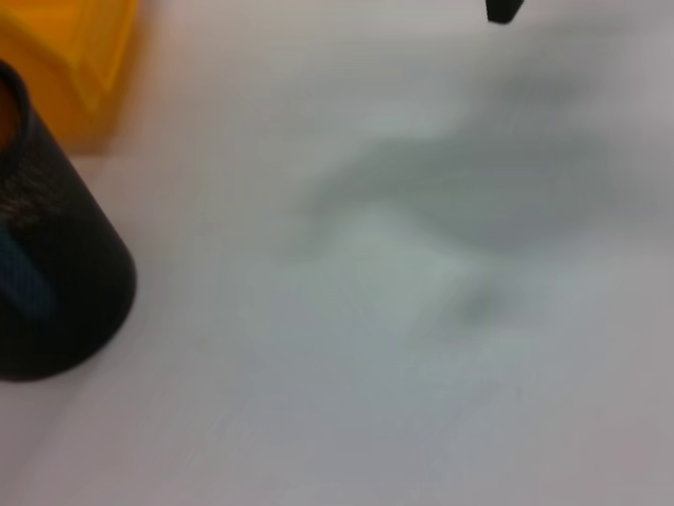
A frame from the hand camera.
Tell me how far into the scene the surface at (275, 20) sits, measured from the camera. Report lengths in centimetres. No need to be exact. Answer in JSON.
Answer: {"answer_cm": 37}
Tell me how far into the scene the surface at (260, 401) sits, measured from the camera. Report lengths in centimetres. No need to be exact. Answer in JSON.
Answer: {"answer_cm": 25}
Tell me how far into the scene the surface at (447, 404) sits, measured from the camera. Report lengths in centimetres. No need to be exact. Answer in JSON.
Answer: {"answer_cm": 24}
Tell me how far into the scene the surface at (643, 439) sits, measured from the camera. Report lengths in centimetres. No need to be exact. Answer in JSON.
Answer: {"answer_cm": 23}
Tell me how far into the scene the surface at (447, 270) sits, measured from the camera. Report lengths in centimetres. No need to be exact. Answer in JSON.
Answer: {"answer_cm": 27}
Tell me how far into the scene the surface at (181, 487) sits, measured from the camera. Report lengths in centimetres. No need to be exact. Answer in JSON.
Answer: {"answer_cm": 23}
